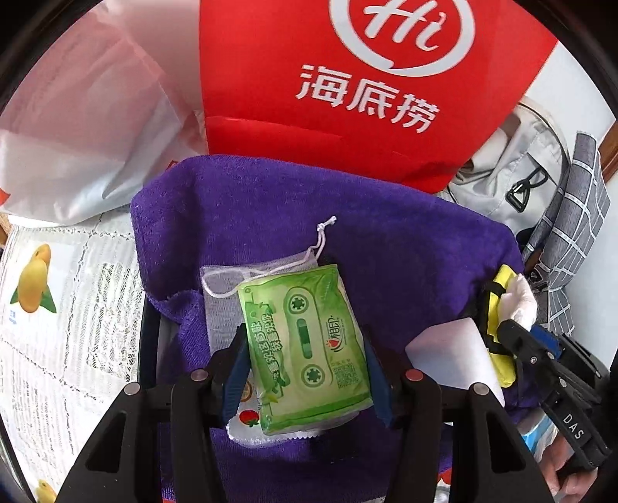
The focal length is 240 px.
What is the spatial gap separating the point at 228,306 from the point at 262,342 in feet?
0.101

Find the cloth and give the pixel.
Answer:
(522, 298)

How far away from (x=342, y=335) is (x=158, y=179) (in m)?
0.141

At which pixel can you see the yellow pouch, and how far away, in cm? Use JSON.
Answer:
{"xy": [498, 310], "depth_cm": 14.7}

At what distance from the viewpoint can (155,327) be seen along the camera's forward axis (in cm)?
10.5

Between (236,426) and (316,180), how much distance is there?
0.158m

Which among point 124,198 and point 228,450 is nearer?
point 228,450

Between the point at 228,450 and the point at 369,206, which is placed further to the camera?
the point at 369,206

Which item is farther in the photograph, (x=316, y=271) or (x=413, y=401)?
(x=316, y=271)

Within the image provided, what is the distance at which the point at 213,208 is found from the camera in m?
0.147

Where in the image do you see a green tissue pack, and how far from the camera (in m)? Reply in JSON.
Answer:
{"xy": [309, 344], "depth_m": 0.104}

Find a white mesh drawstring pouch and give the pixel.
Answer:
(232,278)

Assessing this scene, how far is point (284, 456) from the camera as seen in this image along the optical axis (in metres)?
0.104

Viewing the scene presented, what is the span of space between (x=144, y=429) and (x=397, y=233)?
0.206 metres

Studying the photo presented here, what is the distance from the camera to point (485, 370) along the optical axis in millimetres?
105

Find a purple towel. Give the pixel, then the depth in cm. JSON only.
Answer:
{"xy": [270, 216], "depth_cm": 16.1}

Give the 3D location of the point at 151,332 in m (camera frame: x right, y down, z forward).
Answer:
(-0.080, 0.033, 0.102)

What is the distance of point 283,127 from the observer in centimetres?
14.8

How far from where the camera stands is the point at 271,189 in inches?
6.03

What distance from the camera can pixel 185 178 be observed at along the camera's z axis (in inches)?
5.13

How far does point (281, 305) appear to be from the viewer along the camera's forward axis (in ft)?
0.362

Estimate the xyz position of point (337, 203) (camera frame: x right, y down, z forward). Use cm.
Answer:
(2.4, -4.8, 16.9)

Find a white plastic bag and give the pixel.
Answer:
(85, 123)
